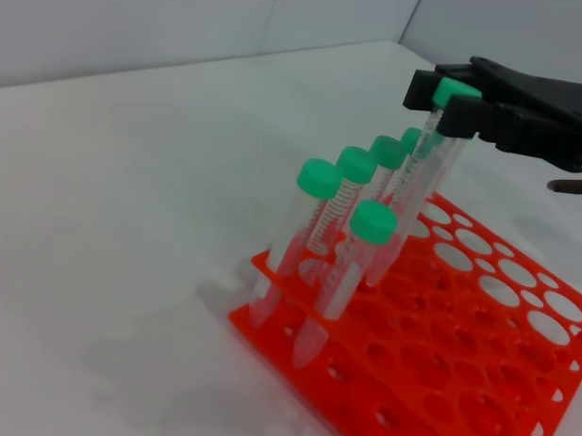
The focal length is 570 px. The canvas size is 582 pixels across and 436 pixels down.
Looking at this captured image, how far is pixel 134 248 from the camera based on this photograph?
0.36 m

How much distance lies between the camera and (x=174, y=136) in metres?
0.48

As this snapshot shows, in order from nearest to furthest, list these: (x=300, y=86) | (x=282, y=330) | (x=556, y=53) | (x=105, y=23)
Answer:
(x=282, y=330), (x=105, y=23), (x=300, y=86), (x=556, y=53)

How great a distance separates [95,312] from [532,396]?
0.25m

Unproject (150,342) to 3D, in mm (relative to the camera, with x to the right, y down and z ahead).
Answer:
(-75, 66, 307)

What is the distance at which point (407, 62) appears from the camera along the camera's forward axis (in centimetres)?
90.3

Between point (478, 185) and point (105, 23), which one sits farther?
point (478, 185)

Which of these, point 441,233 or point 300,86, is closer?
point 441,233

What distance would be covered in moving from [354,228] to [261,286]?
0.240 ft

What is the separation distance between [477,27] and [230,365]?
777mm

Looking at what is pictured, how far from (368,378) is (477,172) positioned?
0.40 m

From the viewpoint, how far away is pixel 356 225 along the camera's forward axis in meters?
0.27

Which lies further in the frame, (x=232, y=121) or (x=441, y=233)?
(x=232, y=121)

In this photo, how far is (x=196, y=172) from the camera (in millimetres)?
450

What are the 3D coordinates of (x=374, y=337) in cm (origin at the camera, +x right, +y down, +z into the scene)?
(4.2, 6.1, 29.1)

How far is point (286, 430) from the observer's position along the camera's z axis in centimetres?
29.4

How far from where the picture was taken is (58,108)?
1.474ft

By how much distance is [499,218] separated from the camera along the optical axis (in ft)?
1.91

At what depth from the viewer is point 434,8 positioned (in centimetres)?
93.9

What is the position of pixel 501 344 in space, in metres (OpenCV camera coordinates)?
(0.128, 0.077, 0.353)

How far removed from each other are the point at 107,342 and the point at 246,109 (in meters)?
0.33

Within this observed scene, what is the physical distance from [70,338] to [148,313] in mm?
45

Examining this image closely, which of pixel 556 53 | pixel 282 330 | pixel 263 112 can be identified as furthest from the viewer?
pixel 556 53
